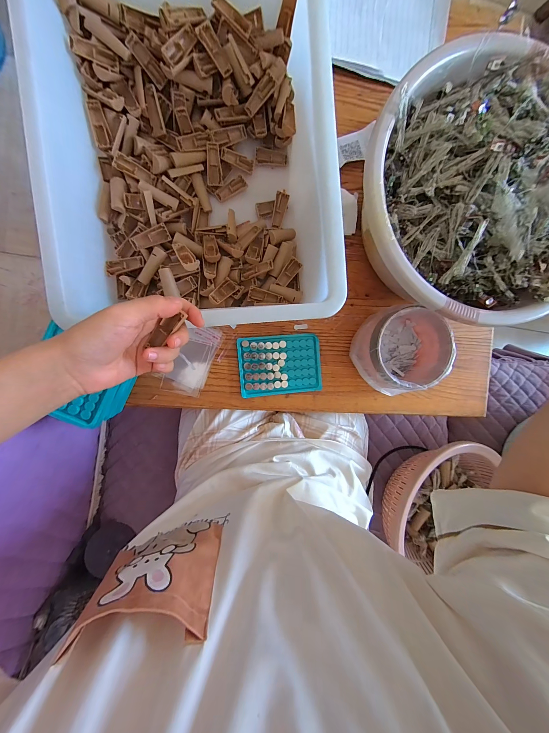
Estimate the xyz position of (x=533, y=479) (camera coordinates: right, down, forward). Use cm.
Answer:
(26.0, 11.3, 26.3)

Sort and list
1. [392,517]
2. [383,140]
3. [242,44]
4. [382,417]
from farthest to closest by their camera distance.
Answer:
[382,417] → [392,517] → [242,44] → [383,140]

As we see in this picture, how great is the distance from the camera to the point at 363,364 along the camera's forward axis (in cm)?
41.9

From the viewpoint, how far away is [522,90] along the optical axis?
303mm

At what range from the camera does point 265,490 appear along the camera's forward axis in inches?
13.48

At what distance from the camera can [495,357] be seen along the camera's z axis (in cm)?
63.8

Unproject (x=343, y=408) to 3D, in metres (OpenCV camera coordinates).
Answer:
(0.118, 0.072, 0.451)

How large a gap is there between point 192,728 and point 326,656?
0.090 meters

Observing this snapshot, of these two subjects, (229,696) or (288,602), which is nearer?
(229,696)

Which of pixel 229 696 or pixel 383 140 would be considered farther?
pixel 383 140

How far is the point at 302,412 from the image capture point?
47.7 centimetres

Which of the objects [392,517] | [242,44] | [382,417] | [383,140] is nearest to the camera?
[383,140]

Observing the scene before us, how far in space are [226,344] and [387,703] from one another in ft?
1.257

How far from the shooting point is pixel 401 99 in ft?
0.968

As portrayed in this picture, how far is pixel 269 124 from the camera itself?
380 mm

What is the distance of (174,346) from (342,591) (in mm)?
253

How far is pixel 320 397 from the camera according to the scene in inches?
17.39

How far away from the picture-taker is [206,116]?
366mm

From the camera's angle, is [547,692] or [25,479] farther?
[25,479]

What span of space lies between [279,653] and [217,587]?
0.065 m

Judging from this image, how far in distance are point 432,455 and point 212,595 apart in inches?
16.47

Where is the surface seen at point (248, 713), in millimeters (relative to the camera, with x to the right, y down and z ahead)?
(-15, 204, 155)

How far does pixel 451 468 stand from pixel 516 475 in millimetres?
277
